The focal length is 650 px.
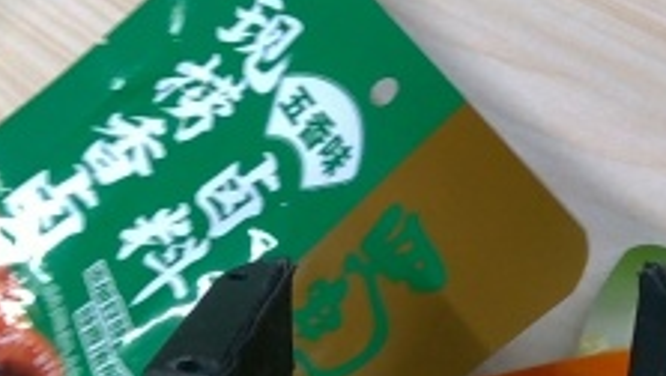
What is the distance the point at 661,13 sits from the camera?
20.4 cm

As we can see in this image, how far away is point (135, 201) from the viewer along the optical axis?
190 millimetres

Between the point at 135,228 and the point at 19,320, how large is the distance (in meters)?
0.04

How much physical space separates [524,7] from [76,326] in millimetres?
170

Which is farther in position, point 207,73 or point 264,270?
point 207,73

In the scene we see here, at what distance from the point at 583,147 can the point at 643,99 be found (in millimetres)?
24

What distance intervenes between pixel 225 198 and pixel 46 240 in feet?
0.19

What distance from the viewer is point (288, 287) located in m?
0.09

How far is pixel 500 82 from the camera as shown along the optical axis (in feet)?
0.69

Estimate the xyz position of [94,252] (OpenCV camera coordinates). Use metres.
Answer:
(-0.067, 0.019, 0.189)

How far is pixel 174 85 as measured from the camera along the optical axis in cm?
20.1

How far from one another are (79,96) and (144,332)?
0.274 ft

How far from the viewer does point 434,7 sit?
22.7 cm

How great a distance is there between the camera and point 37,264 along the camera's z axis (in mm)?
196

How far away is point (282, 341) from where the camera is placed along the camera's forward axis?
0.09 m

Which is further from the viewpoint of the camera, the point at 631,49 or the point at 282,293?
the point at 631,49

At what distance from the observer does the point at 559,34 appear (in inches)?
8.31

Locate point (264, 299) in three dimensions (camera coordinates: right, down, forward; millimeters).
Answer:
(-9, 15, 86)

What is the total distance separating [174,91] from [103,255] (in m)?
0.05

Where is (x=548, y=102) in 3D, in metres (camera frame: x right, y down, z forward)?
(0.068, -0.027, 0.202)
